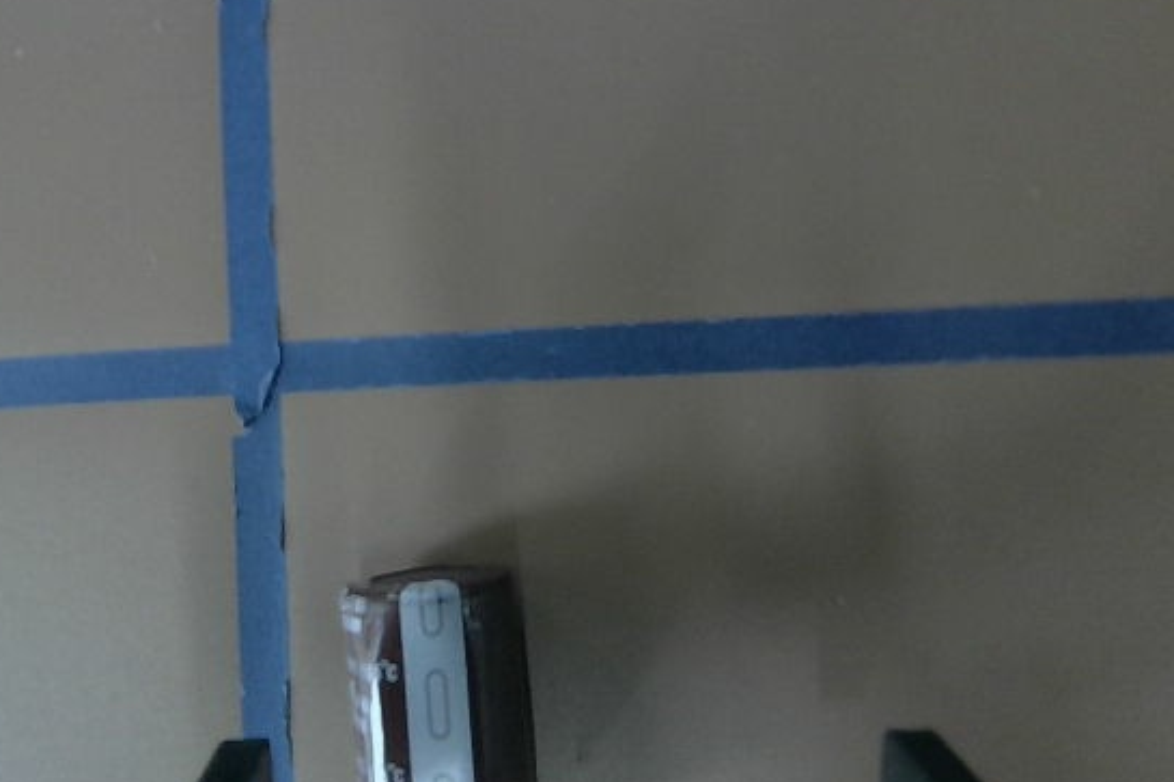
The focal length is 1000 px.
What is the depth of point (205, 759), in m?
0.193
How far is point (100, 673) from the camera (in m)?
0.196
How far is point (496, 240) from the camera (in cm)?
18.7
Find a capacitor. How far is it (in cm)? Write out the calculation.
Position in the image: (434, 634)
Edges: (358, 746), (532, 732)
Size in the image = √((532 - 358)² + (746 - 732)²) = 175 px
True size ≈ 2.9 cm
Distance from the camera = focal length × true size / size in the image = 1000 × 2.9 / 175 = 16.6 cm
